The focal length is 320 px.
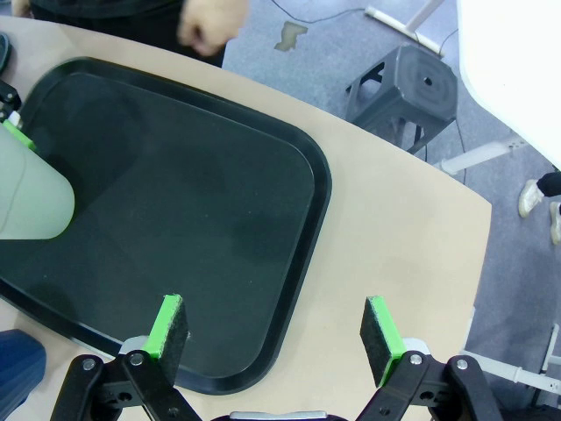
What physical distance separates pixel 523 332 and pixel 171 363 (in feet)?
6.329

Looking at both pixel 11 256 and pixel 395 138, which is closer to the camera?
pixel 11 256

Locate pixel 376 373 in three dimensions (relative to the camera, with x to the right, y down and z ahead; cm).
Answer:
(3.5, 5.8, 10.5)

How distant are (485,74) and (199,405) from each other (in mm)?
589

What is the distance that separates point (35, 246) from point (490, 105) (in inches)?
24.04

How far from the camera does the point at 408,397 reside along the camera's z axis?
0.073 metres

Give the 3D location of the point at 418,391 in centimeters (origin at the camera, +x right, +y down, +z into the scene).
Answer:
(4.4, 5.5, 8.4)

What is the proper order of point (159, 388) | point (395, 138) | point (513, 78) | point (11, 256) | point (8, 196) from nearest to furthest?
point (159, 388) < point (8, 196) < point (11, 256) < point (513, 78) < point (395, 138)

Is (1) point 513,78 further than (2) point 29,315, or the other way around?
(1) point 513,78

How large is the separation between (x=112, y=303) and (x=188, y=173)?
14.2 centimetres

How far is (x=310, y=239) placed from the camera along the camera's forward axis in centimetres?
29.3

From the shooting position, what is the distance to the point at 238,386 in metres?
0.263

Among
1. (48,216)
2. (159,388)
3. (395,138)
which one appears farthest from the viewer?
(395,138)

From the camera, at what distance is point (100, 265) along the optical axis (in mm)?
259

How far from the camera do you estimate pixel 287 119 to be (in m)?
0.314

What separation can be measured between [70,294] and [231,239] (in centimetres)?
16.9

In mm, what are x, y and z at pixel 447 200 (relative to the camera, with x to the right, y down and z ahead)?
(201, -21, 347)

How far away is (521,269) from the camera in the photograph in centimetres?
133.5

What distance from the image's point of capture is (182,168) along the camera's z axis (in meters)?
0.284

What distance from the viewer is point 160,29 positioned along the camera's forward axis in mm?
330

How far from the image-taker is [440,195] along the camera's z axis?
34.5 centimetres

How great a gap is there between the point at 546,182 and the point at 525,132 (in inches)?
56.08
